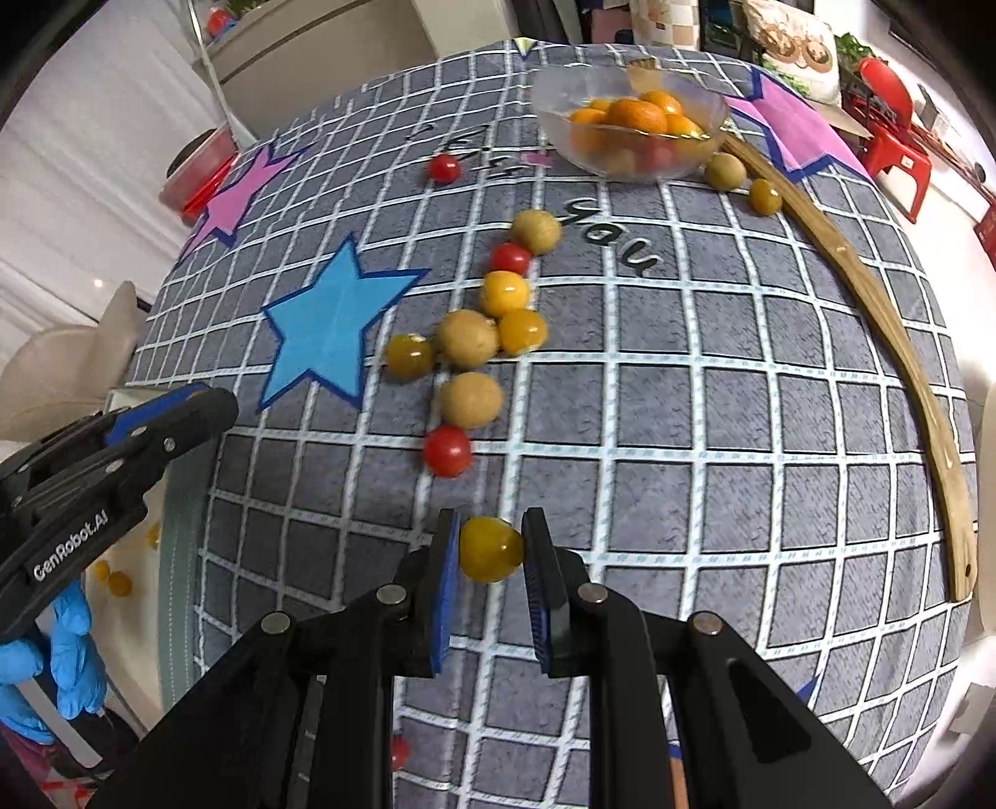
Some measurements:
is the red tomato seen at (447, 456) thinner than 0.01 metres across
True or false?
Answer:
false
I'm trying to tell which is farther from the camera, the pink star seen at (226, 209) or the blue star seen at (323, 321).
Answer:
the pink star
